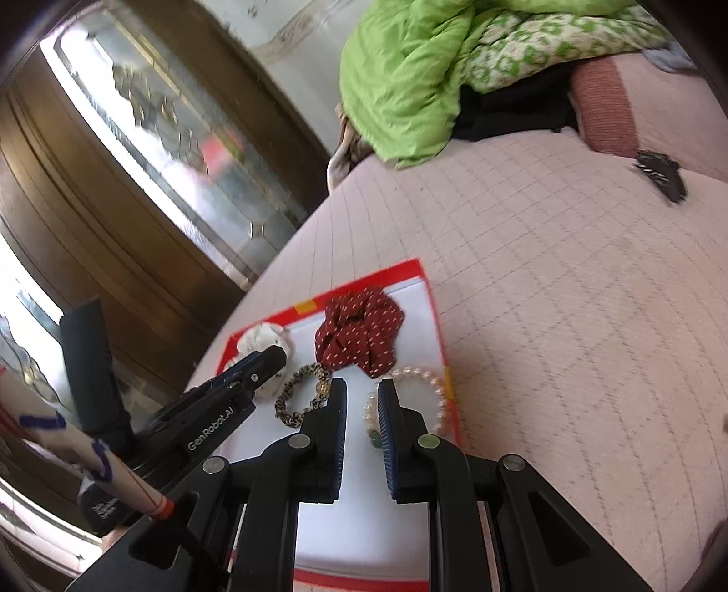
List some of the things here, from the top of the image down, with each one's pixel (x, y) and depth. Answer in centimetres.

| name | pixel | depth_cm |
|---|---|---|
| dark red polka-dot scrunchie | [361, 329] | 23.2 |
| pearl bracelet | [371, 416] | 19.9 |
| leopard print hair tie | [294, 420] | 23.0 |
| white tray with red rim | [364, 540] | 14.3 |

